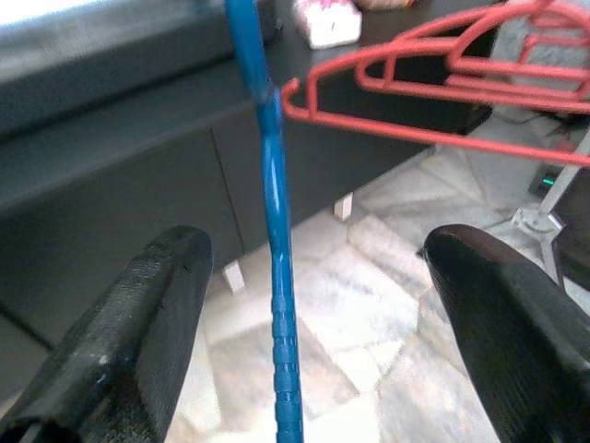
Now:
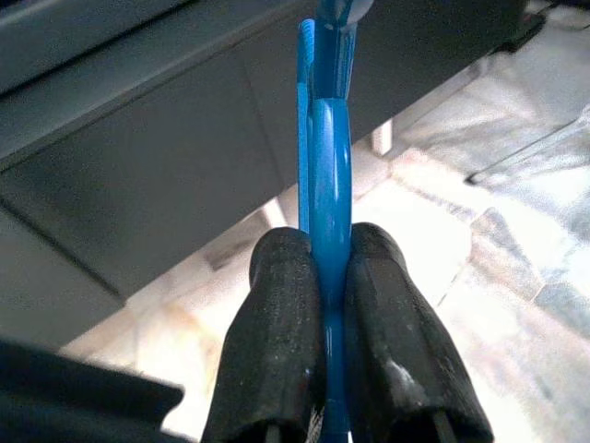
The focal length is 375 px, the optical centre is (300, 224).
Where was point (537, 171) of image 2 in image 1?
hidden
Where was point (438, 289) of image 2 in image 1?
[384, 360]
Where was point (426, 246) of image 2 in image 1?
[377, 316]
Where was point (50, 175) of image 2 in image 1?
[6, 242]
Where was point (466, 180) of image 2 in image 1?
[418, 253]
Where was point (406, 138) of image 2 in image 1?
[365, 205]
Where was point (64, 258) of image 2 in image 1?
[7, 322]
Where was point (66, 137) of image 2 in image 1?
[31, 206]
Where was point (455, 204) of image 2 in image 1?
[407, 276]
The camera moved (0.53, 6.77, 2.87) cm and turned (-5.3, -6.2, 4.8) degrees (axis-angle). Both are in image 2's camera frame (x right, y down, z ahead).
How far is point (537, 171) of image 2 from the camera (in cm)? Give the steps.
Same point in image 1: hidden, so can't triangulate
Depth ≈ 93.3 cm
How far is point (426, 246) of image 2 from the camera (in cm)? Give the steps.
Same point in image 1: (377, 316)
Lens distortion: small
Corrected for the turn = (377, 316) rotated by (5.3, 6.2, -4.8) degrees = (425, 274)
Shift in y = 274 - 246 = 28 px
Pixels from centre = 274 - 224 = 50 px
Depth = (focal length × move down - pixels from centre × move ahead) / shift = (375 × 6.77 - 50 × 2.87) / 28 = (2538.75 - 143.5) / 28 = 2395.25 / 28 = 85.5 cm
